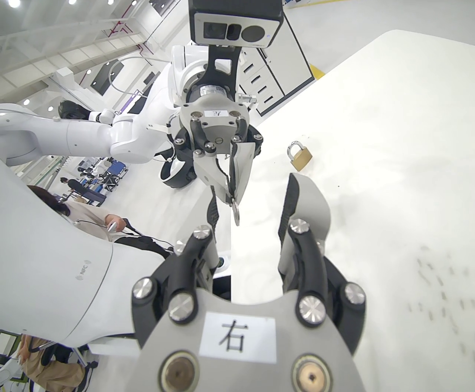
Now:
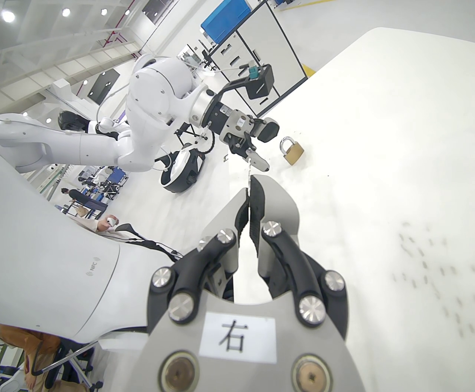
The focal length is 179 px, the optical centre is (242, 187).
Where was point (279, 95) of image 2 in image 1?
[284, 95]
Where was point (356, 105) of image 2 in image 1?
[371, 111]
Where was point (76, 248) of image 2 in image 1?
[66, 249]
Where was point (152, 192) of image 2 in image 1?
[151, 185]
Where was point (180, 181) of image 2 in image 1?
[180, 177]
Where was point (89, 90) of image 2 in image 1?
[92, 80]
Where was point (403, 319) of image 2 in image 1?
[416, 353]
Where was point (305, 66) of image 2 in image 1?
[313, 66]
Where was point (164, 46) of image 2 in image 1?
[170, 38]
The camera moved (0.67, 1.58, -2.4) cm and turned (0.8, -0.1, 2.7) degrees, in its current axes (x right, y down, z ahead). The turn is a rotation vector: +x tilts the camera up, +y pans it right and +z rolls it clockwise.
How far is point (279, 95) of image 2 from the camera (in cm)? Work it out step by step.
Match in image 1: (284, 95)
Lens distortion: small
With the camera's turn undone = (284, 95) rotated by (-0.8, 0.1, -2.7) degrees = (280, 96)
Shift in x = 280 - 279 = 1 px, too small to triangulate
Depth ≈ 225.5 cm
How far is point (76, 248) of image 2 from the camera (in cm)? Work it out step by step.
Match in image 1: (66, 249)
Lens distortion: too large to triangulate
Depth ≈ 33.8 cm
